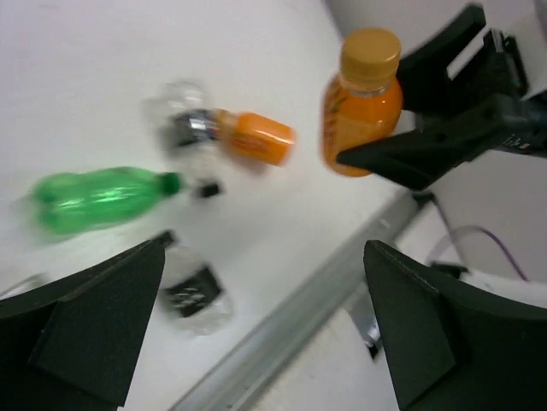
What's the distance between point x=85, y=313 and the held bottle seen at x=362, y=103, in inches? 8.2 inches
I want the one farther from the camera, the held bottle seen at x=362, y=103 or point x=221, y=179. point x=221, y=179
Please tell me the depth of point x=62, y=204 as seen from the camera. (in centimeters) 31.9 centimeters
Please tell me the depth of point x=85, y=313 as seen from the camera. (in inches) 3.6 inches
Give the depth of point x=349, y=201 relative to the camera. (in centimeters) 64.4 centimeters
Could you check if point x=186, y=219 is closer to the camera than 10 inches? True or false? false
